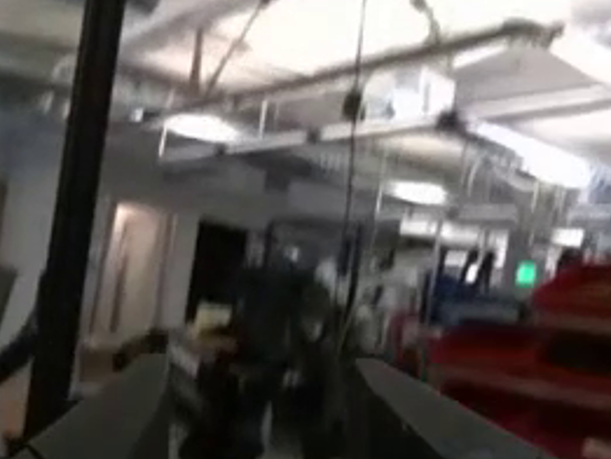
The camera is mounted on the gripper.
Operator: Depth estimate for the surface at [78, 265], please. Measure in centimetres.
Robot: Around 78.5 cm.
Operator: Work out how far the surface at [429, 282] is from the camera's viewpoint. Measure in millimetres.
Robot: Around 5379 mm.
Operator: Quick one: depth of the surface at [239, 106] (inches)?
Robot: Around 217.2 in.
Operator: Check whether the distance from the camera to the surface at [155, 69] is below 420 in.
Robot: Yes.
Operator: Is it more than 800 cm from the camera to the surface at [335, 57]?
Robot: No.
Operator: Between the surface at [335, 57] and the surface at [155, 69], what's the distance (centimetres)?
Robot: Around 124.2 cm.
